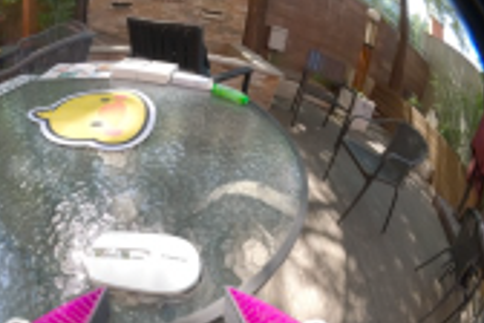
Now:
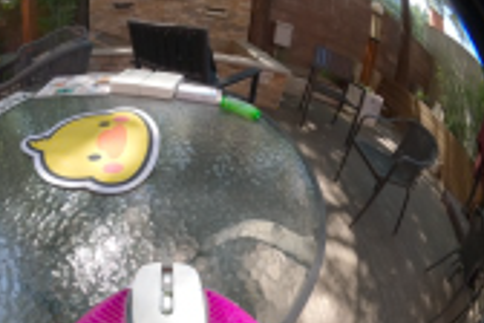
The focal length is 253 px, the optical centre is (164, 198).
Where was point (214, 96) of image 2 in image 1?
[206, 83]
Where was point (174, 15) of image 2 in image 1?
[171, 16]
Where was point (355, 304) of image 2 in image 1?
[344, 297]
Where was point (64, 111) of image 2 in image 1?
[68, 90]
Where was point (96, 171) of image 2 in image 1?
[98, 134]
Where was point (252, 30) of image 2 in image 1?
[246, 33]
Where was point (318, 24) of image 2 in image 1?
[313, 30]
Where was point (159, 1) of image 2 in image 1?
[157, 2]
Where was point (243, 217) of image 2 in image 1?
[230, 175]
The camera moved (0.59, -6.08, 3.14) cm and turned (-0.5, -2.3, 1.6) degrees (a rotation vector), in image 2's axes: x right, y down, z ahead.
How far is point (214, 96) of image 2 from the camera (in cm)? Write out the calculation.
Match in image 1: (206, 83)
Lens distortion: too large to triangulate
Depth ≈ 54.0 cm
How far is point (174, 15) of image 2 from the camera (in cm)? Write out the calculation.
Match in image 1: (171, 16)
Lens distortion: too large to triangulate
Depth ≈ 322.5 cm
